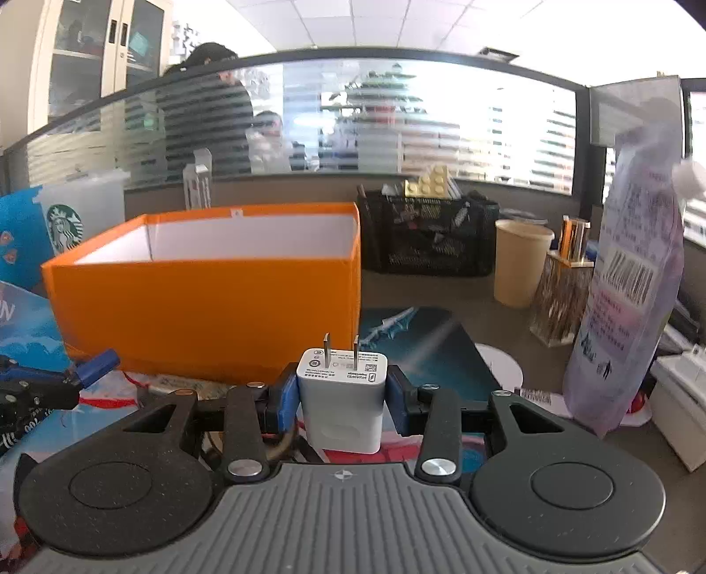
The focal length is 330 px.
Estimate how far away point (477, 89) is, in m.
0.430
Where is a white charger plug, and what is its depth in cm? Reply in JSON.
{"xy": [342, 385], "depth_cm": 12.2}
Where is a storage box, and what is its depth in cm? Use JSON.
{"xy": [224, 293], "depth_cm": 20.4}
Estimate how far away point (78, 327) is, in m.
0.228
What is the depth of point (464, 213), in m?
0.413
